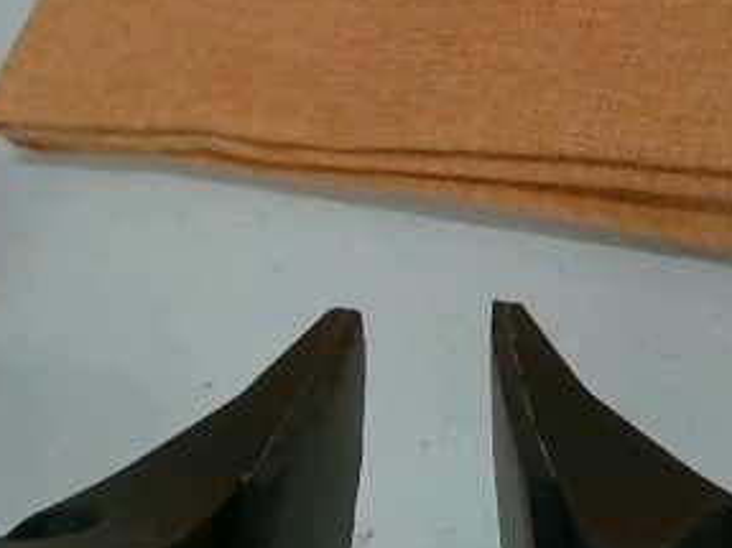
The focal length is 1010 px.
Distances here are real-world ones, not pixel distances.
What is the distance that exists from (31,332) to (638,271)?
0.257 m

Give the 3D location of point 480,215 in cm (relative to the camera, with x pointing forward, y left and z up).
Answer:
(33.4, -3.9, 2.0)

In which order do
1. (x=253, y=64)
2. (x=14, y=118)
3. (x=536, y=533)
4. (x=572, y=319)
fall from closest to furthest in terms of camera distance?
(x=536, y=533) → (x=572, y=319) → (x=253, y=64) → (x=14, y=118)

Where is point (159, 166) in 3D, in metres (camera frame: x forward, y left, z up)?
(0.423, 0.084, 0.045)

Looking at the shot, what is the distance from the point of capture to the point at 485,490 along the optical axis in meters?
0.306

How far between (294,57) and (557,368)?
0.290 m

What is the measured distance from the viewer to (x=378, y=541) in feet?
1.049

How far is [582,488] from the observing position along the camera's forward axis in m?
0.081

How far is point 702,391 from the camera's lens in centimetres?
27.9

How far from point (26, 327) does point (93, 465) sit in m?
0.076

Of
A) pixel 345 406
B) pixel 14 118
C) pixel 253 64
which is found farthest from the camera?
pixel 14 118

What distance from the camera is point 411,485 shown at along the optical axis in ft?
1.048

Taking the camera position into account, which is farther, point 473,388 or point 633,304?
point 473,388

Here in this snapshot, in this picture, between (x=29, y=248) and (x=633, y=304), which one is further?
(x=29, y=248)

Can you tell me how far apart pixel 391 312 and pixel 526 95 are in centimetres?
8.5

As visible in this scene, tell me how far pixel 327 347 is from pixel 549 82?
209 millimetres

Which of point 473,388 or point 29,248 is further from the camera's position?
point 29,248

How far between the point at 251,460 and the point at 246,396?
0.066 ft

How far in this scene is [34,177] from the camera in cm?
46.4

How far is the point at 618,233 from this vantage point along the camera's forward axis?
1.007 feet

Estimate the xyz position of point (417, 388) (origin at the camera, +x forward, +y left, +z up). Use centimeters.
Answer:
(32.9, -1.7, -3.7)

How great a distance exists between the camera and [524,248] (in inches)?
12.68

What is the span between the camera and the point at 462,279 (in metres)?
0.331
